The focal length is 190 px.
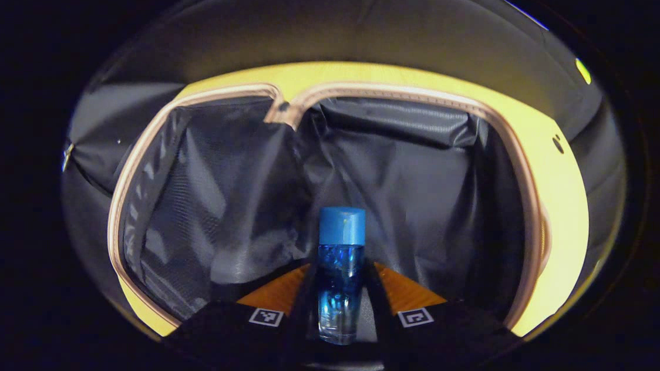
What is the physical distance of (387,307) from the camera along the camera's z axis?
0.072 metres

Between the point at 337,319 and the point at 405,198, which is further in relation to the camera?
the point at 405,198

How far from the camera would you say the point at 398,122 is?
16.1 cm

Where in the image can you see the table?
(560, 202)

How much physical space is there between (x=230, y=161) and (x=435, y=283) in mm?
233

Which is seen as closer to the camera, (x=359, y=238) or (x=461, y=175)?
(x=359, y=238)

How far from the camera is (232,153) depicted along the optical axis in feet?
0.524

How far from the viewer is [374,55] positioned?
0.233 metres

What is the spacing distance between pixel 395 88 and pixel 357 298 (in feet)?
0.661

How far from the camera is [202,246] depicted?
0.136 m

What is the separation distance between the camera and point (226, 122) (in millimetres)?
178

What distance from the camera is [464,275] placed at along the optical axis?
0.424ft

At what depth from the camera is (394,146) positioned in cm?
17.7

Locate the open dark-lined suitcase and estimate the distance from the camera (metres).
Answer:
(319,91), 0.152 metres

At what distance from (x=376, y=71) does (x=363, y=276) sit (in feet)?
1.097

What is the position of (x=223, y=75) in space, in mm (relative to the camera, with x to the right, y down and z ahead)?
(-235, -265, 289)

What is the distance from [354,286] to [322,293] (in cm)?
2.3

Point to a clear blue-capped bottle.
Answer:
[340,273]

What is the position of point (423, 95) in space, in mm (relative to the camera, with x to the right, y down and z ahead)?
(88, -98, 144)

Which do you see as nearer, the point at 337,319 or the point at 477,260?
the point at 337,319
